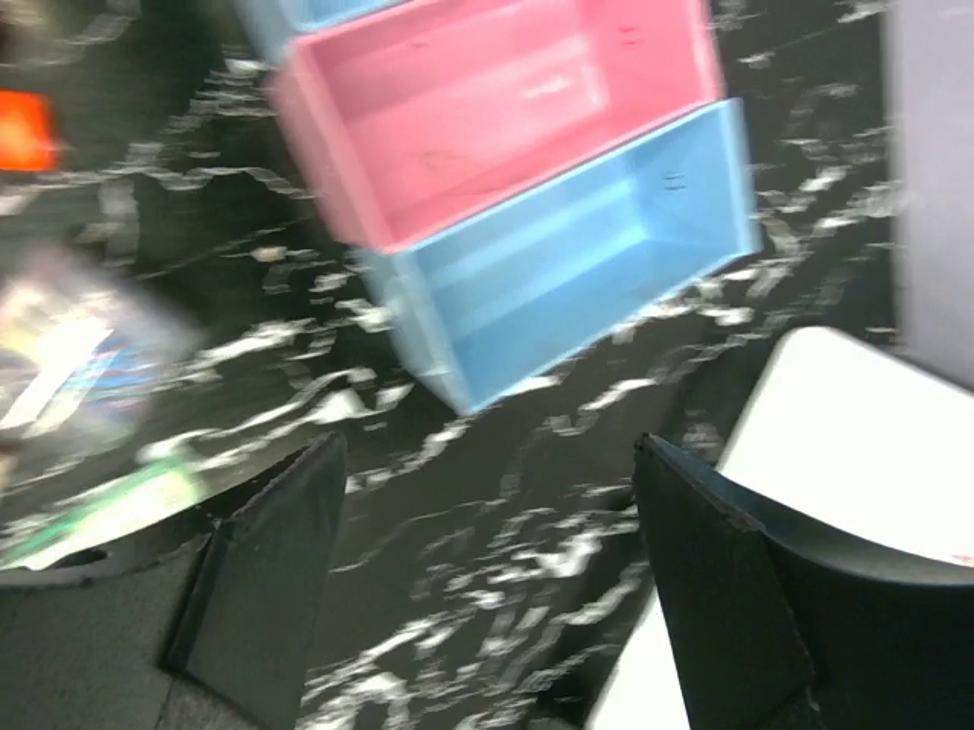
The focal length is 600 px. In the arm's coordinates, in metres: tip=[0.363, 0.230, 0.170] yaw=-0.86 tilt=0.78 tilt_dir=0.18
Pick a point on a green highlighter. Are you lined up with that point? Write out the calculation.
Green highlighter: at (137, 501)
Where the gripper would land if lowered vertically: (340, 349)
Gap right in the picture ≈ -0.094 m
Gap up in the picture ≈ -0.060 m
Picture right, in the arm's axes = (cos(yaw), sin(yaw)) = (cos(-0.86), sin(-0.86)) = (0.652, -0.758)
Picture up, in the arm's axes = (-sin(yaw), cos(yaw)) = (0.758, 0.652)
Move = gap right · picture right + gap up · picture up = -0.094 · (0.652, -0.758) + (-0.060) · (0.758, 0.652) = (-0.107, 0.032) m
Target = tip + move = (0.363, 0.230) + (-0.107, 0.032) = (0.256, 0.262) m
Length of the move = √((-0.107)² + 0.032²) = 0.112 m
Lined up (within 0.02 m)? 0.112 ≥ 0.02, so no
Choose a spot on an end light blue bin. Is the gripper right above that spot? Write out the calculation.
End light blue bin: at (502, 295)
Where the gripper would land if lowered vertically: (340, 349)
Gap right in the picture ≈ 0.086 m
Gap up in the picture ≈ 0.022 m
Picture right, in the arm's axes = (cos(yaw), sin(yaw)) = (cos(-0.86), sin(-0.86)) = (0.652, -0.758)
Picture up, in the arm's axes = (-sin(yaw), cos(yaw)) = (0.758, 0.652)
Move = gap right · picture right + gap up · picture up = 0.086 · (0.652, -0.758) + 0.022 · (0.758, 0.652) = (0.073, -0.051) m
Target = tip + move = (0.363, 0.230) + (0.073, -0.051) = (0.436, 0.179) m
Length of the move = √(0.073² + (-0.051)²) = 0.089 m
Lined up (within 0.02 m)? 0.089 ≥ 0.02, so no
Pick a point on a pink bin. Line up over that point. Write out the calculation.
Pink bin: at (428, 110)
Where the gripper would land if lowered vertically: (340, 349)
Gap right in the picture ≈ 0.046 m
Gap up in the picture ≈ 0.111 m
Picture right, in the arm's axes = (cos(yaw), sin(yaw)) = (cos(-0.86), sin(-0.86)) = (0.652, -0.758)
Picture up, in the arm's axes = (-sin(yaw), cos(yaw)) = (0.758, 0.652)
Move = gap right · picture right + gap up · picture up = 0.046 · (0.652, -0.758) + 0.111 · (0.758, 0.652) = (0.114, 0.038) m
Target = tip + move = (0.363, 0.230) + (0.114, 0.038) = (0.477, 0.268) m
Length of the move = √(0.114² + 0.038²) = 0.120 m
Lined up before moving (within 0.02 m)? 0.120 ≥ 0.02, so no
